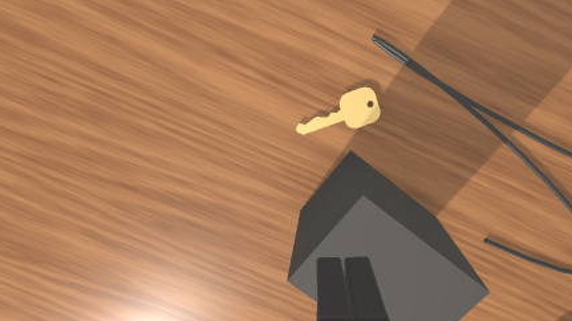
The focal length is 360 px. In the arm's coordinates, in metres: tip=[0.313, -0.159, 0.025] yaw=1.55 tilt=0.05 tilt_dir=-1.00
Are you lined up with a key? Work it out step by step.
Key: at (348, 112)
Going straight down, the gripper lands at: (340, 239)
Offset right in the image ≈ 0.008 m
Offset up in the image ≈ 0.045 m
Image right, in the arm's axes = (cos(yaw), sin(yaw)) = (cos(1.55), sin(1.55)) = (0.021, 1.000)
Image up, in the arm's axes = (-sin(yaw), cos(yaw)) = (-1.000, 0.021)
Move = offset right * image right + offset up * image up = 0.008 * (0.021, 1.000) + 0.045 * (-1.000, 0.021) = (-0.045, 0.009) m
Goal = tip + move = (0.313, -0.159) + (-0.045, 0.009) = (0.268, -0.150) m
Length of the move = sqrt((-0.045)^2 + 0.009^2) = 0.046 m
Lined up (within 0.02 m)? 0.046 >= 0.02, so no
